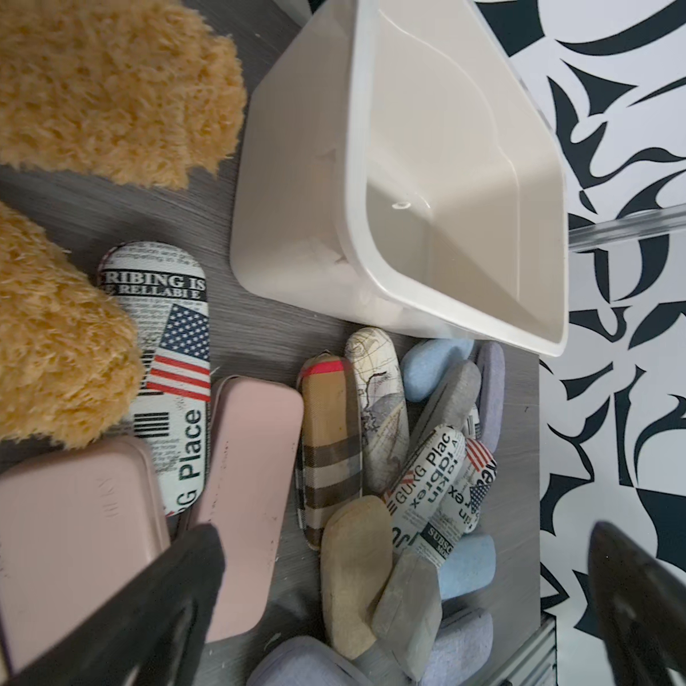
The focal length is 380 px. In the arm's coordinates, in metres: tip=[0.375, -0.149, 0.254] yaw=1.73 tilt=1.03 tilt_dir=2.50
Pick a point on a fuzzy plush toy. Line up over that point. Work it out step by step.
Fuzzy plush toy: at (89, 87)
Spot straight below the gripper: (142, 468)
Gap right in the picture ≈ -0.055 m
Gap up in the picture ≈ 0.143 m
Picture right, in the arm's axes = (cos(yaw), sin(yaw)) = (cos(1.73), sin(1.73)) = (-0.159, 0.987)
Picture up, in the arm's axes = (-sin(yaw), cos(yaw)) = (-0.987, -0.159)
Move = gap right · picture right + gap up · picture up = -0.055 · (-0.159, 0.987) + 0.143 · (-0.987, -0.159) = (-0.132, -0.077) m
Goal = tip + move = (0.375, -0.149) + (-0.132, -0.077) = (0.243, -0.226) m
Distance to move = √((-0.132)² + (-0.077)²) = 0.153 m
Already lined up (within 0.02 m)? 0.153 ≥ 0.02, so no
